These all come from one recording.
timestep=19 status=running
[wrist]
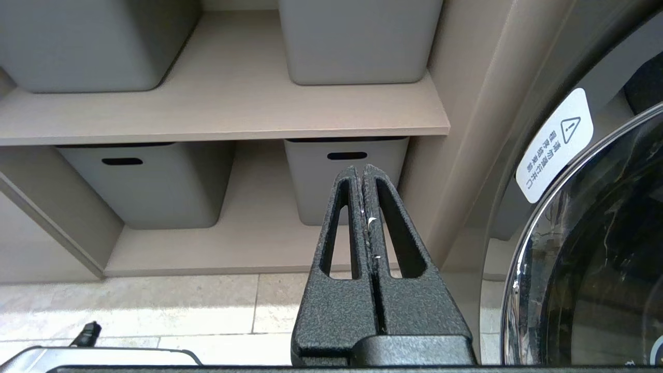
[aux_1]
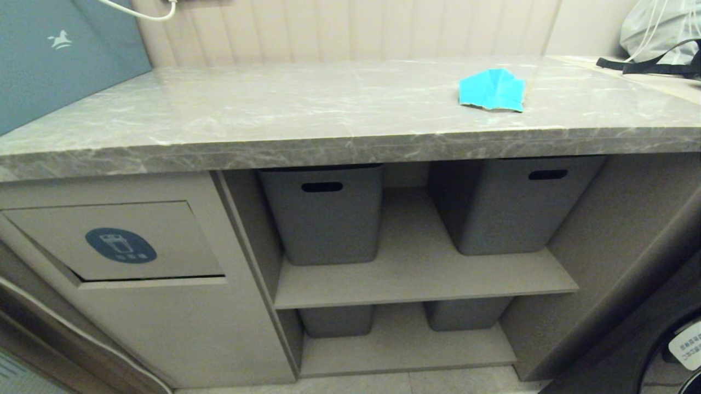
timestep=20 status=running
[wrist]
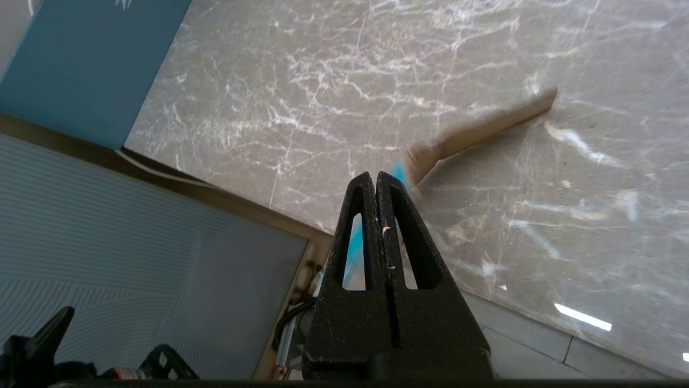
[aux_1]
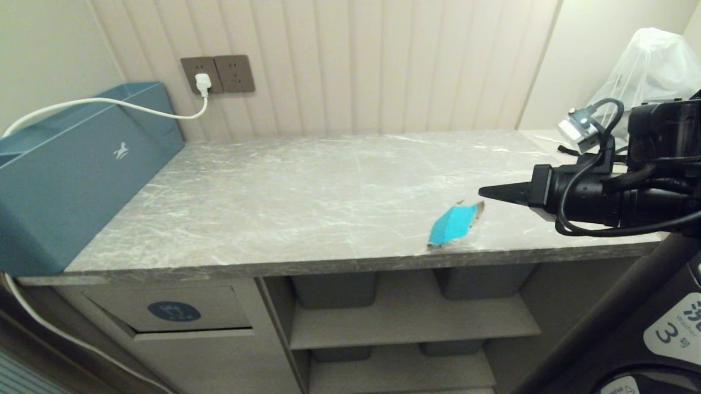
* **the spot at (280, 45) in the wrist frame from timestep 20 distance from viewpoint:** 15.8 in
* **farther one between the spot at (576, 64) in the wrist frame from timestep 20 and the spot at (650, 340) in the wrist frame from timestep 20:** the spot at (576, 64) in the wrist frame from timestep 20
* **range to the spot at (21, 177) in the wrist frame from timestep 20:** 27.1 in
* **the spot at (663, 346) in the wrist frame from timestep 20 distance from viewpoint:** 5.3 in
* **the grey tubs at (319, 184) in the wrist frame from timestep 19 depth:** 28.8 in
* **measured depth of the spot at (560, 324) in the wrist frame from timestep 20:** 6.2 in
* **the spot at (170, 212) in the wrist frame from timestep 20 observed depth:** 36.6 in
